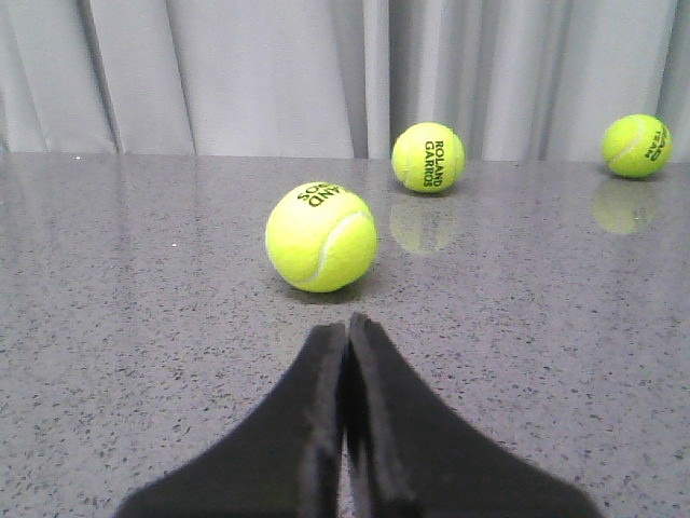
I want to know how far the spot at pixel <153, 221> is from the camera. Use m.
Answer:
0.446 meters
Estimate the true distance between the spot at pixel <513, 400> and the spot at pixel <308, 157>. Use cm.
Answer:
46.5 centimeters
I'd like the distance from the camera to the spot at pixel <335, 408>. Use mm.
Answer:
87 millimeters
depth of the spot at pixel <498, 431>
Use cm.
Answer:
22.0 centimeters
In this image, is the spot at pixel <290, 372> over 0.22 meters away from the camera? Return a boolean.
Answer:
false
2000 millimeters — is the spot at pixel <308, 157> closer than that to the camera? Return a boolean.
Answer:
true
